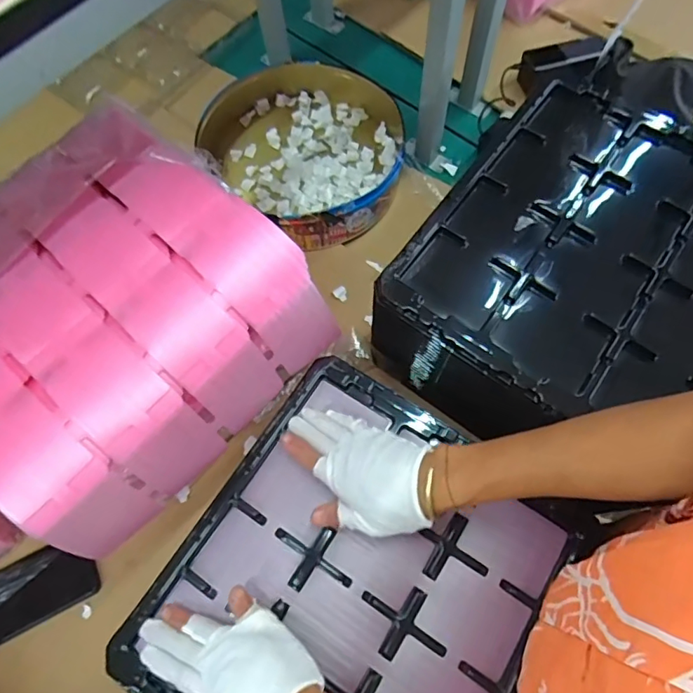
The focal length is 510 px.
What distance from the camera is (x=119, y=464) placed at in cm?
43.3

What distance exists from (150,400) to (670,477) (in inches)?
16.11

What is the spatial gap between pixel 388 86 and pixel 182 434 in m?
0.71

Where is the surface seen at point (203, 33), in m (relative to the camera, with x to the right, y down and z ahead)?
(-0.262, -0.573, 0.935)

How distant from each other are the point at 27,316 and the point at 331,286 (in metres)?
0.38

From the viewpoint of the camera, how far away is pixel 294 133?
808 millimetres

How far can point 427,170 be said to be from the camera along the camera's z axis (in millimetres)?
796

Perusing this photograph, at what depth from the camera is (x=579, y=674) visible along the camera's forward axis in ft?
0.99

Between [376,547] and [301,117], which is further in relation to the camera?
[301,117]

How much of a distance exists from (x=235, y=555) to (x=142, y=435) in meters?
0.17

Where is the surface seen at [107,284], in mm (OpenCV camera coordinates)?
(-219, -57, 470)

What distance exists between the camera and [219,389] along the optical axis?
1.554 ft

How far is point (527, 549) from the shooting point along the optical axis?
503 millimetres

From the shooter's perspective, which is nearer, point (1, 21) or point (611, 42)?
point (1, 21)

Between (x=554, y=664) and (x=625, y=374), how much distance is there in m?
0.27

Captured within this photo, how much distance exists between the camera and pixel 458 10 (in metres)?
0.61

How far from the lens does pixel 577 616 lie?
334mm

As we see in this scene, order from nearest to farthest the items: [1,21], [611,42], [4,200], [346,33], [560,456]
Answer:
[1,21] → [560,456] → [4,200] → [611,42] → [346,33]

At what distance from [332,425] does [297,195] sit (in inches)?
15.00

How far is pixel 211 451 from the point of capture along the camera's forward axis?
493mm

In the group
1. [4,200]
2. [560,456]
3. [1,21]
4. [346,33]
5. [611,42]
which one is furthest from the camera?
[346,33]

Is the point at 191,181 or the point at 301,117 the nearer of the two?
the point at 191,181

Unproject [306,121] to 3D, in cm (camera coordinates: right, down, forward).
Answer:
(-6.5, -36.0, 81.9)
